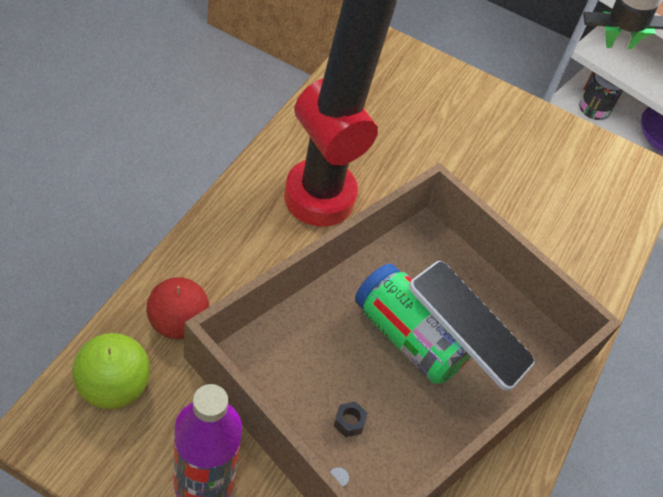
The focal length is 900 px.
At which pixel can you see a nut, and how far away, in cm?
[355,412], 99.0 cm

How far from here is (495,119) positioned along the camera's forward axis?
132.0 centimetres

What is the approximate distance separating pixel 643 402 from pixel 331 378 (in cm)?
108.6

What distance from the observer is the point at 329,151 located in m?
1.033

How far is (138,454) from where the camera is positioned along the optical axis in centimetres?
93.9

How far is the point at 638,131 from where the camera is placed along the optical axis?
83.00 inches

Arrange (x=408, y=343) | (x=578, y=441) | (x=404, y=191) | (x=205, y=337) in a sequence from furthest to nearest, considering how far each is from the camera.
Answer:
(x=578, y=441) → (x=404, y=191) → (x=408, y=343) → (x=205, y=337)

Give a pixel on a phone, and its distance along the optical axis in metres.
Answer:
[472,325], 1.007 metres

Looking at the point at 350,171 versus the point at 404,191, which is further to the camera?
the point at 350,171

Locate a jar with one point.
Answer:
(409, 324)

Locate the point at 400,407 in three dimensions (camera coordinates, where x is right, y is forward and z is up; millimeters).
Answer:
(78, 1012, -180)

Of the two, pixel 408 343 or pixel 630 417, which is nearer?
pixel 408 343

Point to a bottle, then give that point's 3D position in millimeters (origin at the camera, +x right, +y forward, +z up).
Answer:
(206, 445), at (-111, 799, -175)

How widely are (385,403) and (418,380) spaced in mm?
52

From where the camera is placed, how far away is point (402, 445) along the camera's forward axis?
985 mm

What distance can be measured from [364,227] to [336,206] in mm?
58

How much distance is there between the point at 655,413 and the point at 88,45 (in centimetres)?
159.6

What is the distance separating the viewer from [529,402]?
37.69 inches

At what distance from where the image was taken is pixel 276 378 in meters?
1.011

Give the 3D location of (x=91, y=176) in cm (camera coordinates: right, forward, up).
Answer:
(-53.9, 201.7, 16.3)

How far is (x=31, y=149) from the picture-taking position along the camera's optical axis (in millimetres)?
2038
